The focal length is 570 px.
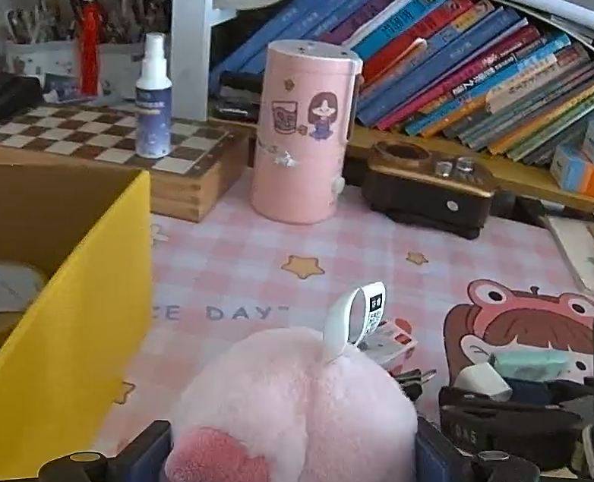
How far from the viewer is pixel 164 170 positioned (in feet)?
1.62

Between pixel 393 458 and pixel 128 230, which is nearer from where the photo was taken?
pixel 393 458

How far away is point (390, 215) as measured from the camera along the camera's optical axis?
557 mm

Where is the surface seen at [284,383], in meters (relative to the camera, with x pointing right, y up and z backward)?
(-0.003, -0.030, -0.117)

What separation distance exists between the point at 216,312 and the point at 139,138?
0.644 feet

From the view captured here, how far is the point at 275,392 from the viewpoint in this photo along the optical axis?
11.5 cm

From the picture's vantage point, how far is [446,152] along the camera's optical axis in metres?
0.64

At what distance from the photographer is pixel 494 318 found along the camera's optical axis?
1.424ft

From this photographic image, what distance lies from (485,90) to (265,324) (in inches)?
16.08

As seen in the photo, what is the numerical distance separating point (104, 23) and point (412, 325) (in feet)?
2.05

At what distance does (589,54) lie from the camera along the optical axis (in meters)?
0.59

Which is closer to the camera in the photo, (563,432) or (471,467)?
(471,467)

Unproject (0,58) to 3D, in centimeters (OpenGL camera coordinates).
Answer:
(-45.7, 29.3, -76.5)

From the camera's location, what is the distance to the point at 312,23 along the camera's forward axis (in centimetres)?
62.4

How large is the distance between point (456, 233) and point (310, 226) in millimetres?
146

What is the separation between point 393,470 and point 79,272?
0.603 ft

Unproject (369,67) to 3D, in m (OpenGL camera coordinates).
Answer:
(0.084, 0.203, -0.636)

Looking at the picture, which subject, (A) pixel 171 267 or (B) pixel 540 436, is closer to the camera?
(B) pixel 540 436

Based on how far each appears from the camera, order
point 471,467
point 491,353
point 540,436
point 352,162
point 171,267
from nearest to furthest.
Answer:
point 471,467, point 540,436, point 491,353, point 171,267, point 352,162

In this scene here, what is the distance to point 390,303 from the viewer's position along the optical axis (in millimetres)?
436

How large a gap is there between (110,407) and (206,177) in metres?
0.25

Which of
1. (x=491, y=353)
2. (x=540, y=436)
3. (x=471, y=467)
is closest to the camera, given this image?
(x=471, y=467)

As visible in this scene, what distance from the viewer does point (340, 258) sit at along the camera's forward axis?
0.48m
